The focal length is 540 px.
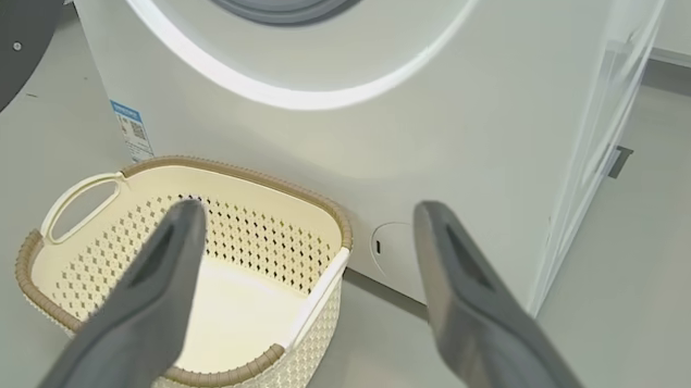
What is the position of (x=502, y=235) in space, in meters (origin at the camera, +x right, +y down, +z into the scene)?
(0.133, 0.036, 0.479)

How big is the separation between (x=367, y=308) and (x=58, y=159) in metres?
0.609

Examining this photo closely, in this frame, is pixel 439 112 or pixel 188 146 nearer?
pixel 439 112

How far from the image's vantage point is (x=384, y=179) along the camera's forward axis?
51.1 centimetres

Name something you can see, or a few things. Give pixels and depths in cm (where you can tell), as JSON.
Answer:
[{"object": "basket", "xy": [213, 374]}, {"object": "white washing machine", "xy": [463, 48], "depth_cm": 40.0}]

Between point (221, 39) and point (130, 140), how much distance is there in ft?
0.875

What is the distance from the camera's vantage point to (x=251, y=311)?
62.6 cm

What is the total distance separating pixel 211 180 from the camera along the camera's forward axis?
59.4 cm

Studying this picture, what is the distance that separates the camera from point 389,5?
426mm

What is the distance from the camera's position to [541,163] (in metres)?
0.422

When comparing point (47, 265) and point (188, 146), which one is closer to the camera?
point (47, 265)

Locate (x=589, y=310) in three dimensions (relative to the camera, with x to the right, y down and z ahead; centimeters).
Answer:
(27.1, 13.2, 63.1)

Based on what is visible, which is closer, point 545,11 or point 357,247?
point 545,11

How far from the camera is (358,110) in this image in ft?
1.574

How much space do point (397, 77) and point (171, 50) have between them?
265 mm

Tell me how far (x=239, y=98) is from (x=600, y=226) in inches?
19.61

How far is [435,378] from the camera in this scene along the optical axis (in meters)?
0.556

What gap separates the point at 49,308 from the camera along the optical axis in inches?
17.15
